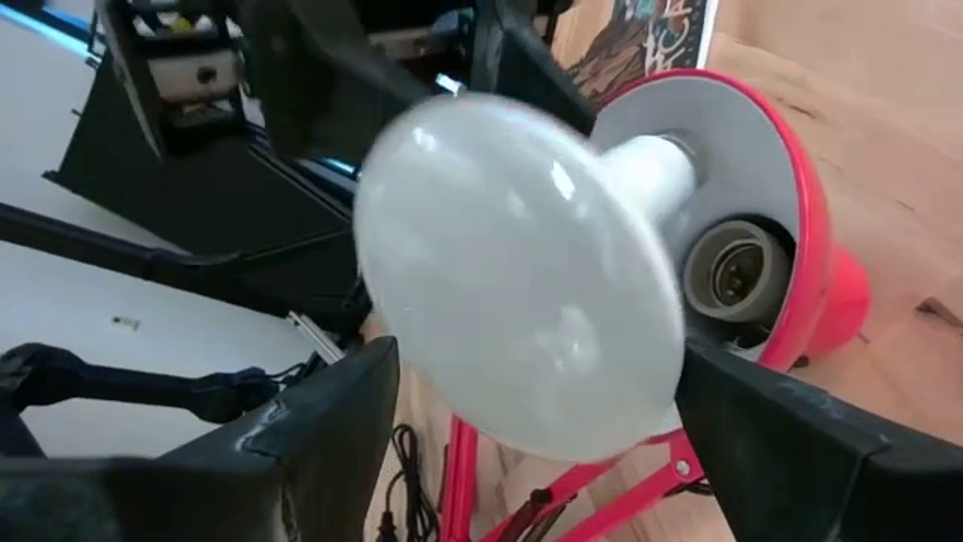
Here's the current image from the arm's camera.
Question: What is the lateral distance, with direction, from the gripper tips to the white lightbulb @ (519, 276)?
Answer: Left: 0.5 cm.

